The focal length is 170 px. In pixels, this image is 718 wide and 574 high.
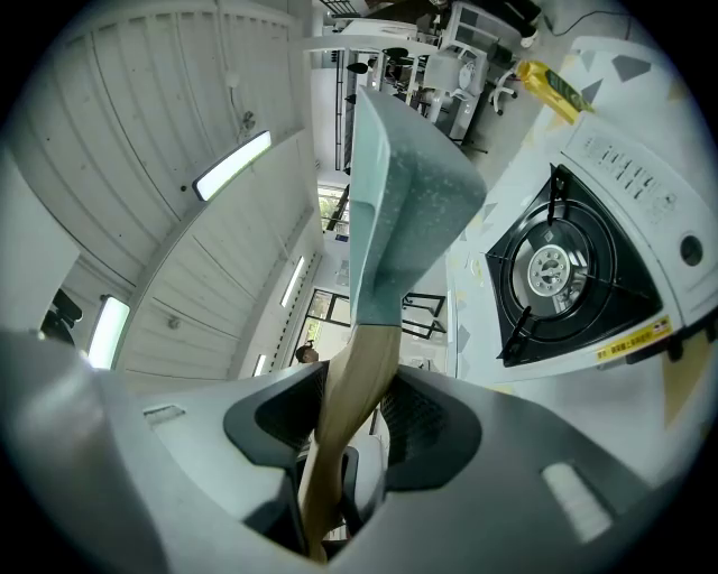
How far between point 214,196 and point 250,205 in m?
0.873

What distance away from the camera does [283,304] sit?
325.8cm

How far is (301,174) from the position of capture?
10.468ft

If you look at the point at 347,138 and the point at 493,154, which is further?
the point at 347,138

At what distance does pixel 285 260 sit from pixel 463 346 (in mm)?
3564

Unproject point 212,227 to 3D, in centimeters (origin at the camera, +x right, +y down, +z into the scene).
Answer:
(-165.6, -67.7, 154.8)

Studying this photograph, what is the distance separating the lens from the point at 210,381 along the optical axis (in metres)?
1.820

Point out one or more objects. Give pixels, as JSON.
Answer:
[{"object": "handle", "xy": [357, 386]}, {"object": "pan", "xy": [403, 213]}]

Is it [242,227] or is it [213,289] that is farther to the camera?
[242,227]

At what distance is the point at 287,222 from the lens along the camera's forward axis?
10.956 ft

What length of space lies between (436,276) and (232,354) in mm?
3541

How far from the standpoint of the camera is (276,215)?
2.837 metres

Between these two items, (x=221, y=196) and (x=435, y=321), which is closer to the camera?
(x=221, y=196)

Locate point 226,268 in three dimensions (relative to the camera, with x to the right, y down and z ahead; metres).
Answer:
(-1.756, -0.236, 1.949)

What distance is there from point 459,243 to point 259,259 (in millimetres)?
3007

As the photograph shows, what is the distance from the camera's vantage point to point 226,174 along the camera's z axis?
1.159 metres

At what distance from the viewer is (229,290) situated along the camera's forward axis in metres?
2.103

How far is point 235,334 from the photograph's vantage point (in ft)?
7.786
